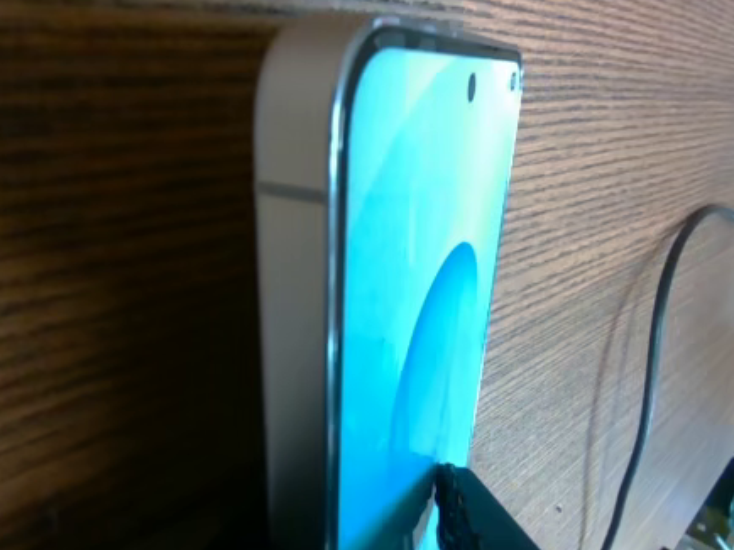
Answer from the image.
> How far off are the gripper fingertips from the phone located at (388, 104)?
around 6.7 centimeters
